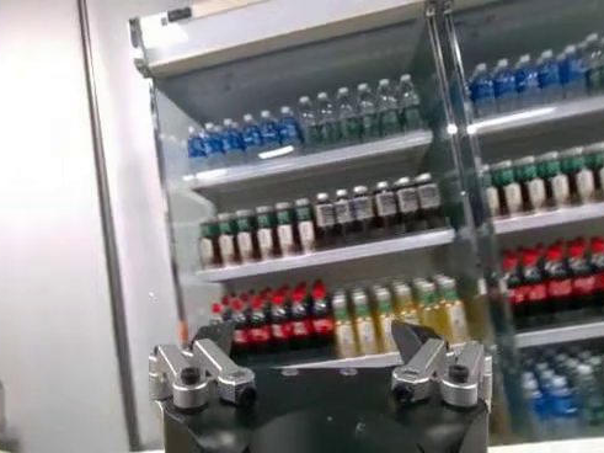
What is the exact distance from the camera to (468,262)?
1256 millimetres

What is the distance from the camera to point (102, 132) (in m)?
2.12

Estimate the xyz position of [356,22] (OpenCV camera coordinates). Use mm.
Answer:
(169, -638, 1286)

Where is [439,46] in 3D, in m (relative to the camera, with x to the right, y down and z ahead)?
(0.427, -0.558, 1.278)

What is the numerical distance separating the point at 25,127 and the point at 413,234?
213.9 cm

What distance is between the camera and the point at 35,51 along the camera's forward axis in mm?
2198

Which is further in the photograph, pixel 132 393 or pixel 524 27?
pixel 132 393

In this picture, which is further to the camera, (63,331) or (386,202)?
(63,331)

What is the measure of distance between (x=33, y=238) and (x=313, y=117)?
5.522ft

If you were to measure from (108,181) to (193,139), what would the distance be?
0.87 m

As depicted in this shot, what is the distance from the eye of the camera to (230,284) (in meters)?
1.72

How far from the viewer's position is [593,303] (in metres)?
1.28

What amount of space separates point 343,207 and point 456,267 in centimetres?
41.7

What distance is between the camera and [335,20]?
125.6 cm

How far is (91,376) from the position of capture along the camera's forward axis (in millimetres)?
2028

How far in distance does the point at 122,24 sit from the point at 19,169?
97.0cm

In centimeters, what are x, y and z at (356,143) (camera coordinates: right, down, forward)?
(19.0, -29.3, 145.0)

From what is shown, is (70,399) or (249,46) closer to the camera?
(249,46)

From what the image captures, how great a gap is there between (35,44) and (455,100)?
2255 mm

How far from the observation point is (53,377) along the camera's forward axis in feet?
6.72

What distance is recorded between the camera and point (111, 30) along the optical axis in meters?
2.16
